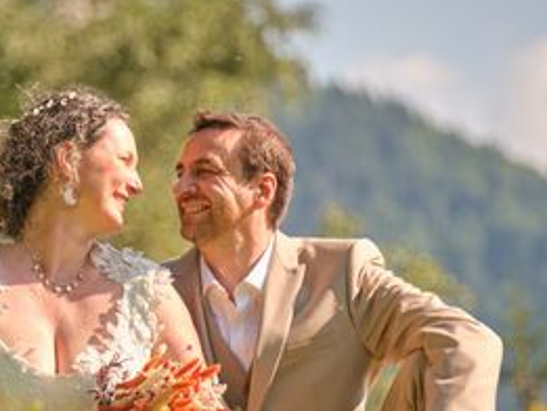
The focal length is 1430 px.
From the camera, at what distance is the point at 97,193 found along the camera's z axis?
4.56 meters

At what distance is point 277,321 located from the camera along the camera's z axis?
483 centimetres

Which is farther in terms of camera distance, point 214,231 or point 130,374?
point 214,231

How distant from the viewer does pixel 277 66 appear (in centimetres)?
3157

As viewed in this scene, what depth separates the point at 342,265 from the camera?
16.2 feet

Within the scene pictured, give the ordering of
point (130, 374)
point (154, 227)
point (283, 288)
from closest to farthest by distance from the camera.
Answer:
1. point (130, 374)
2. point (283, 288)
3. point (154, 227)

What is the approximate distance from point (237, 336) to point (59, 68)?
2408cm

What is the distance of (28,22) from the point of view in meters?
30.6

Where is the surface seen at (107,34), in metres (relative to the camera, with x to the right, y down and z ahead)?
(-3.29, -3.39, 28.60)

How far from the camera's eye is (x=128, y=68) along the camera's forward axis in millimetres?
28321

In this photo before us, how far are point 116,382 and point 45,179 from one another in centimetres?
82

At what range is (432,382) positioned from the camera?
4372 millimetres

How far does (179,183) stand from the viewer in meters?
4.94

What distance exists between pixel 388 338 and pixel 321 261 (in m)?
0.37

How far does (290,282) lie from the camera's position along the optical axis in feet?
16.2

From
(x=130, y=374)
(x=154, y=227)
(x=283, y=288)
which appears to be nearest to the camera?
(x=130, y=374)

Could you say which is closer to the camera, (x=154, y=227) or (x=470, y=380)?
(x=470, y=380)

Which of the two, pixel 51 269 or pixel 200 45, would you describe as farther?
pixel 200 45

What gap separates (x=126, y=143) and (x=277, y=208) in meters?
0.70

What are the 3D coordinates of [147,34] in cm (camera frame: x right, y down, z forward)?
(-250, -339, 2859)

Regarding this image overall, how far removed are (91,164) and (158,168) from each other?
74.9 feet

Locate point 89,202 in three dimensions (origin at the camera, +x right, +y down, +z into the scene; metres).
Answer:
(-0.59, -0.01, 4.56)

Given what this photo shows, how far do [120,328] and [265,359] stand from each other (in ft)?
1.82
